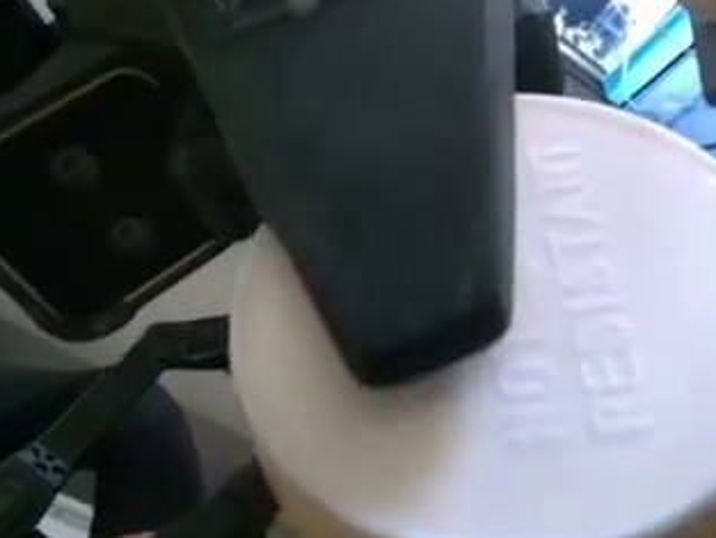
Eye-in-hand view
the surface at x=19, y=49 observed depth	138 millimeters
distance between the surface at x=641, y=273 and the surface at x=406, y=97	25 millimeters
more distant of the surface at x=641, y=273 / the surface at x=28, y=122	the surface at x=28, y=122
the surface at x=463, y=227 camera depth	61 millimeters
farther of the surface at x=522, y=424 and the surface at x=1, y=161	the surface at x=1, y=161
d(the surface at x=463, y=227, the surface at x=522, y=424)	17 millimeters
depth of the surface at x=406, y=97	61 millimeters
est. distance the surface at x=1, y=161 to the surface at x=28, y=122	9 millimeters
